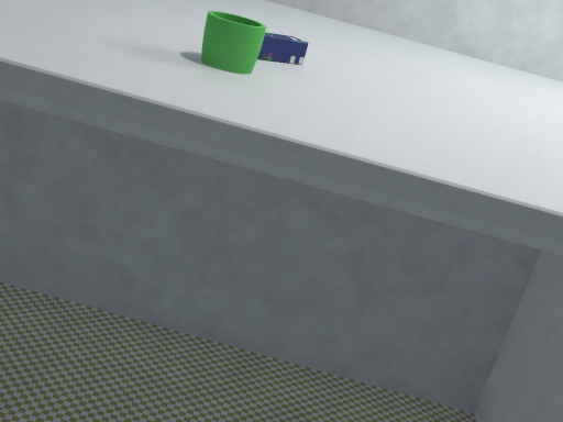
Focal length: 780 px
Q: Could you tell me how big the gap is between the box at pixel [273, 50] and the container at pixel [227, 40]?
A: 47 millimetres.
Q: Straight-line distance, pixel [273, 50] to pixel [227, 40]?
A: 118 millimetres.
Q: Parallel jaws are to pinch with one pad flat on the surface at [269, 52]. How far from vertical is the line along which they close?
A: 90°.
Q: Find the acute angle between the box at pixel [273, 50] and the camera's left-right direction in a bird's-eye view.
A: 35°.
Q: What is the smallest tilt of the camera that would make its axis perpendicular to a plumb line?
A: 20°.
